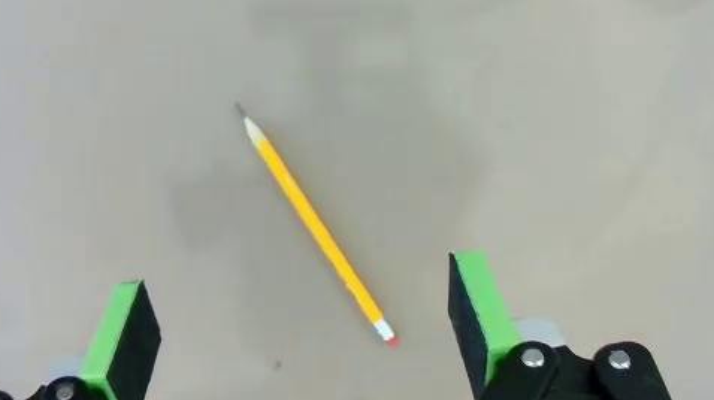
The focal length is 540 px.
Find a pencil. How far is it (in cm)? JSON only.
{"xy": [317, 226], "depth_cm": 28.8}
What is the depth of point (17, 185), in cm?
31.8
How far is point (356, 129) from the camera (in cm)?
28.8
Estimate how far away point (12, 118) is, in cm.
31.4
